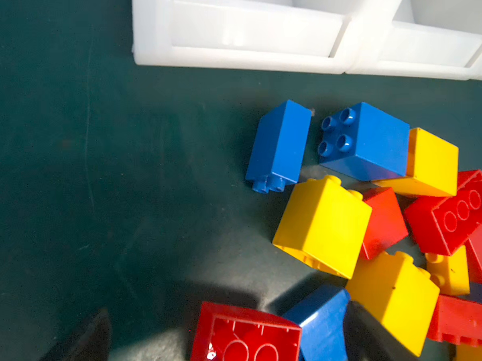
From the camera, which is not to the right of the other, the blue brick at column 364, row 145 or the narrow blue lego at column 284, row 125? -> The narrow blue lego
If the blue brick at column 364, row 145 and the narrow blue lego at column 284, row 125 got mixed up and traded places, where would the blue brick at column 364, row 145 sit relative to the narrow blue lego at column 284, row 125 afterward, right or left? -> Left
